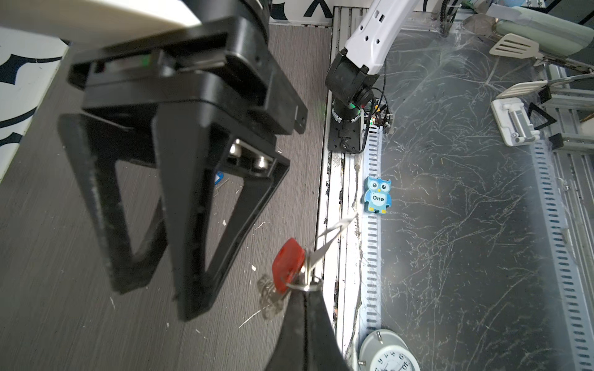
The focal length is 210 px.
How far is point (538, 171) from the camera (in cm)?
44.9
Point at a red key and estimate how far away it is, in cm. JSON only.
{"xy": [289, 259], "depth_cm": 10.5}
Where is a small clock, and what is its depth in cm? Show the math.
Position in the image: (384, 353)
Edge pixels: (359, 350), (408, 350)
Size in pixels = 408 - 359 = 49 px
Actual size ≈ 7.6 cm
Depth = focal length × actual size / size in pixels = 210 × 7.6 / 49 = 32.6 cm
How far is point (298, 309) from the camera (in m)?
0.072
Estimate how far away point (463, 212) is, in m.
0.429
